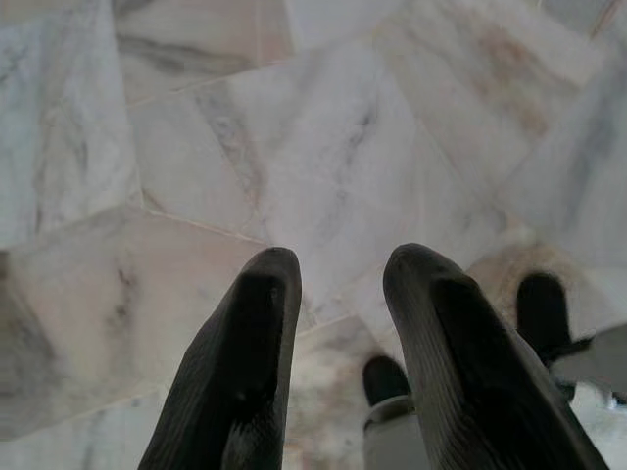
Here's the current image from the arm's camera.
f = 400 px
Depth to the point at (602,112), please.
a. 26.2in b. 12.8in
a. 26.2in

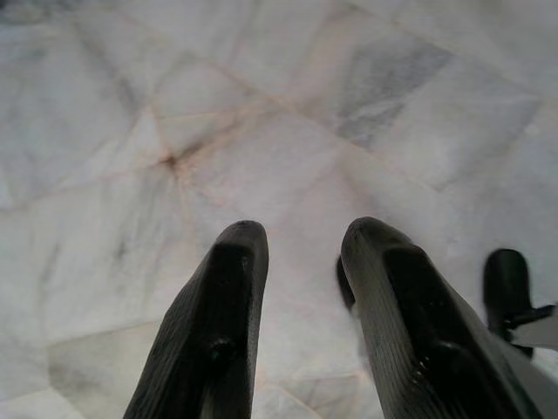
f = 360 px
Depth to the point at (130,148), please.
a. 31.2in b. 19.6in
a. 31.2in

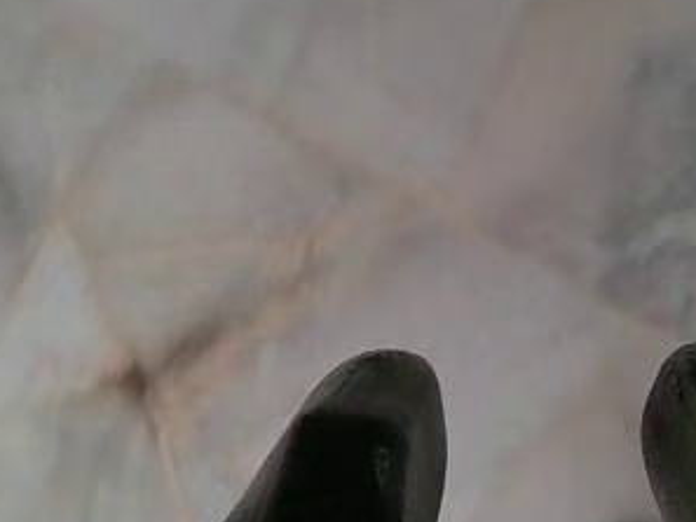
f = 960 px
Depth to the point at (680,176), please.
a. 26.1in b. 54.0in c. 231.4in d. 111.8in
a. 26.1in

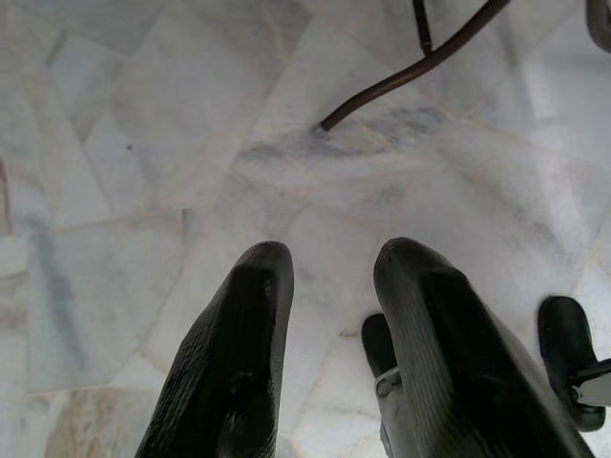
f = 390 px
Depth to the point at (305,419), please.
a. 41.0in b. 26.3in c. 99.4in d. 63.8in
b. 26.3in

